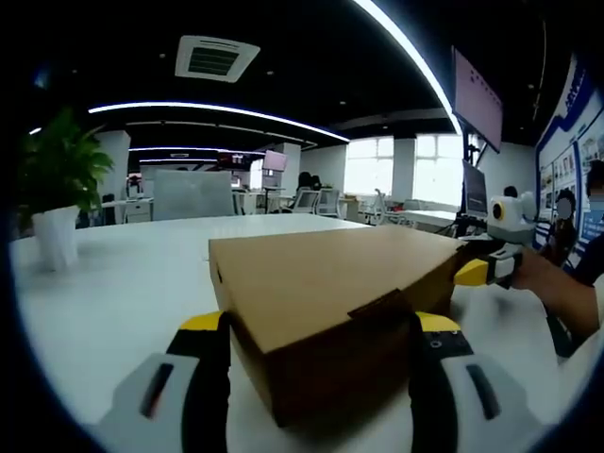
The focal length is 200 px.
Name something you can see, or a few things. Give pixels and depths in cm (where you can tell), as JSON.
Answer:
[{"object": "shoe box", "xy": [330, 293], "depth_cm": 10.2}, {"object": "white table", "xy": [123, 283]}]

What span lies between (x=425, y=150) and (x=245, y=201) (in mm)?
4972

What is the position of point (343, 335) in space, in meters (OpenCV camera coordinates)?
(0.012, 0.049, 0.081)

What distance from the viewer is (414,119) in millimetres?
3539

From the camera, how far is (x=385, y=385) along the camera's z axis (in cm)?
11.9

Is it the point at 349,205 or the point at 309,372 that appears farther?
the point at 349,205

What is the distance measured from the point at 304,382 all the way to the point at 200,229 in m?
0.664

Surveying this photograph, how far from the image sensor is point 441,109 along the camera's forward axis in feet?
9.580

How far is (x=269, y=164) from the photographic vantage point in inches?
134.90

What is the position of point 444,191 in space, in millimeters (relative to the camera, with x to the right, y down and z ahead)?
(3043, -895, 3946)

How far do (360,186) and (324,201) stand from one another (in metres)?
2.282

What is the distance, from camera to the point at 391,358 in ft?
0.405

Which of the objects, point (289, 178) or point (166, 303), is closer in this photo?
point (166, 303)

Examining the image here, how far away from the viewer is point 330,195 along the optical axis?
3.742m

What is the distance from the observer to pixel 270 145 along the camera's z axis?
580.2cm

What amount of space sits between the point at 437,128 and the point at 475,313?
5.126 meters

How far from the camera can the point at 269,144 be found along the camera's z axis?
227.37 inches

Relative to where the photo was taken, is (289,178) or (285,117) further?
(289,178)
